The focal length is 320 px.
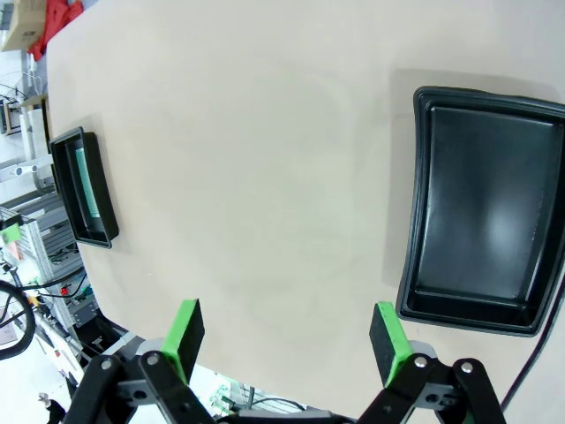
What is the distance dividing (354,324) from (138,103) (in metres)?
0.364

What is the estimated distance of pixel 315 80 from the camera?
0.249 m

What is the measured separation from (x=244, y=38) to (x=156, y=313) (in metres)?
0.440

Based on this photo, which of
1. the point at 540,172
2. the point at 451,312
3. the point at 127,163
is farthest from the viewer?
the point at 127,163

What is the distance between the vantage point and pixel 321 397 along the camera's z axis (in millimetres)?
386

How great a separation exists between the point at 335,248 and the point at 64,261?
1.606m

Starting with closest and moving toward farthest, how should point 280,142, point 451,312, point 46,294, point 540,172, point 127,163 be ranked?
point 540,172
point 451,312
point 280,142
point 127,163
point 46,294

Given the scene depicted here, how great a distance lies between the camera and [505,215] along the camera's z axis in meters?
0.213

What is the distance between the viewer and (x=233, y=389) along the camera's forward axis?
2.287 feet

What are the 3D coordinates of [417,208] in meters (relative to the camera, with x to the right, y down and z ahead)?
(0.100, -0.009, 0.219)

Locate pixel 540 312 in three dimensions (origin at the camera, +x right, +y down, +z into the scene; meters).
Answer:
(0.219, 0.077, 0.195)

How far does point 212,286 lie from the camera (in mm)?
399

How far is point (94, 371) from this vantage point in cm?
8.2

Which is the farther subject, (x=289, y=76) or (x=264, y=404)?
(x=264, y=404)

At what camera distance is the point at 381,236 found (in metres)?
0.273

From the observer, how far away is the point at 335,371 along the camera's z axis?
356 mm

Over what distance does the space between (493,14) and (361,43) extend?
114mm

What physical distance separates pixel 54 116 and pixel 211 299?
1.468 ft

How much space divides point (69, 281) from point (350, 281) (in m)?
1.896

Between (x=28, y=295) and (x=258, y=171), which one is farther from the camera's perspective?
(x=28, y=295)

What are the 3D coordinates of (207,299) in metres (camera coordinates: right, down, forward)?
(-0.100, 0.105, 0.412)

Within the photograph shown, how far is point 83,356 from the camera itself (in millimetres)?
1593

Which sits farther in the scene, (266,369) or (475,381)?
(266,369)
